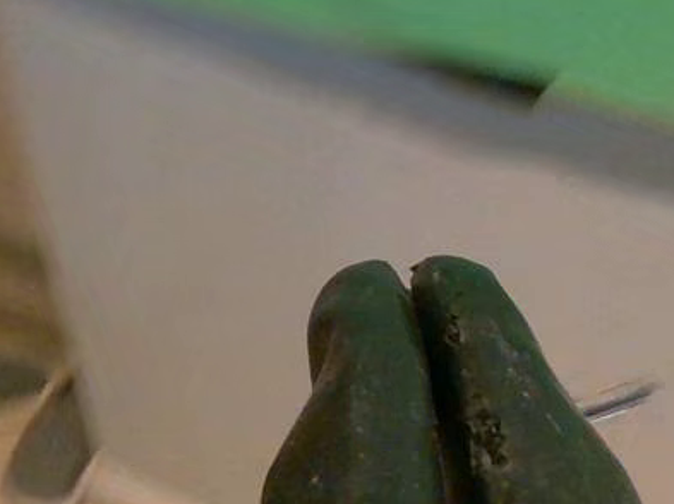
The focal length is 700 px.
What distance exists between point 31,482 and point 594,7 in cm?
81.8

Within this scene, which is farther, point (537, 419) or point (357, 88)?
point (357, 88)

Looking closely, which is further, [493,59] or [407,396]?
[493,59]

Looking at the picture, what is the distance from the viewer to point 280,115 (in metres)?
0.439

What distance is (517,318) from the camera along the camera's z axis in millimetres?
79

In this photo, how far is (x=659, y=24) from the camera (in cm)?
31.0

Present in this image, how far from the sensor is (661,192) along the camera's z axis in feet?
1.189

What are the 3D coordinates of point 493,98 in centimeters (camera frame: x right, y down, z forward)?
(8.5, -8.3, 37.4)

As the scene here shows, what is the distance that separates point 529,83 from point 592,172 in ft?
0.206

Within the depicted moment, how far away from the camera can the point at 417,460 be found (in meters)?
0.060

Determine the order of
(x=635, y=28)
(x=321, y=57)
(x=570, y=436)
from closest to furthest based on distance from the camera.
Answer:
(x=570, y=436) → (x=635, y=28) → (x=321, y=57)

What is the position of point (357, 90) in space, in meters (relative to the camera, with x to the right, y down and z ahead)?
(0.012, -0.095, 0.406)

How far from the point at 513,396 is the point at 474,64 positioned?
32.0 centimetres

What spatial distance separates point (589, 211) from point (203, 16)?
255 millimetres

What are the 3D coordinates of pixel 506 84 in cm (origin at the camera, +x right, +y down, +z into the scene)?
(8.8, -8.7, 35.7)

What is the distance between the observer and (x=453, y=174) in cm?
40.9

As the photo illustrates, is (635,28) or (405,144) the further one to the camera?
(405,144)

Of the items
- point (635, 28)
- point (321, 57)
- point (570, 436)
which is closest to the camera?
point (570, 436)

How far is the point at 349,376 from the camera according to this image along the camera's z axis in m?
0.067

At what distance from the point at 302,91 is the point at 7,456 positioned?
27.64 inches

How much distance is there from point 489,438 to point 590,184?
13.52 inches

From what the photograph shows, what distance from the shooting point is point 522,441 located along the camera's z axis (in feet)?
0.198

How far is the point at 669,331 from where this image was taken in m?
0.405
